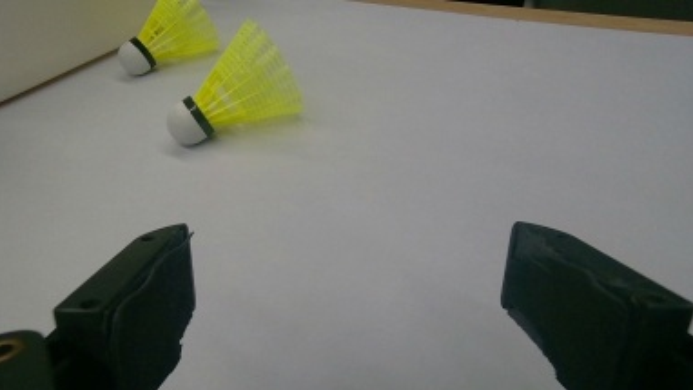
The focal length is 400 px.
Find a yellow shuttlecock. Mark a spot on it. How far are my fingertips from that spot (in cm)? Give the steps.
Where the fingertips would meet: pixel (346, 248), depth ≈ 11.2 cm
Yellow shuttlecock: pixel (178, 33), depth ≈ 32.5 cm
Ahead = object depth - fingertip depth = 32.5 - 11.2 = 21.3 cm
Right of the fingertips ≈ -12.1 cm
Down from the fingertips ≈ -16.2 cm
Distance = √(ahead² + right² + down²) = √(21.3² + (-12.1)² + (-16.2)²) = 29.4 cm
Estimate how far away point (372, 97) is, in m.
0.279
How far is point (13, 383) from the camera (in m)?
0.053
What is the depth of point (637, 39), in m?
0.321
